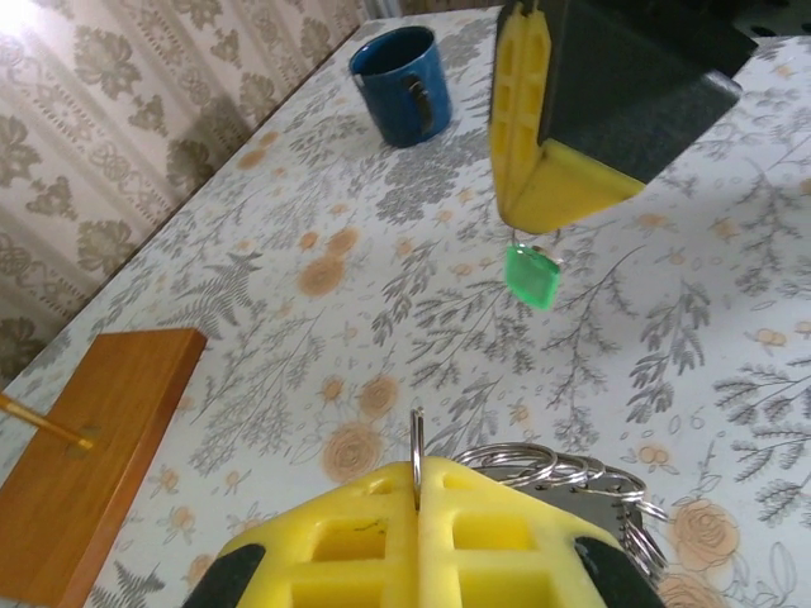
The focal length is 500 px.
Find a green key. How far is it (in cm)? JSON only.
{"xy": [530, 272], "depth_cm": 16.8}
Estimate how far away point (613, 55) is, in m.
0.122
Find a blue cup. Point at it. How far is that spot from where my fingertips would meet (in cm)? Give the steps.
Where the fingertips would meet: pixel (419, 485), depth ≈ 9.4 cm
Blue cup: pixel (398, 75), depth ≈ 44.7 cm
Ahead = object depth − fingertip depth = 44.7 − 9.4 = 35.3 cm
Right of the fingertips ≈ -1.2 cm
Down from the fingertips ≈ -24.3 cm
Straight-line distance = √(ahead² + right² + down²) = √(35.3² + (-1.2)² + (-24.3)²) = 42.9 cm
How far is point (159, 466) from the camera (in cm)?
36.6
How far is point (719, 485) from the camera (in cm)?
24.4
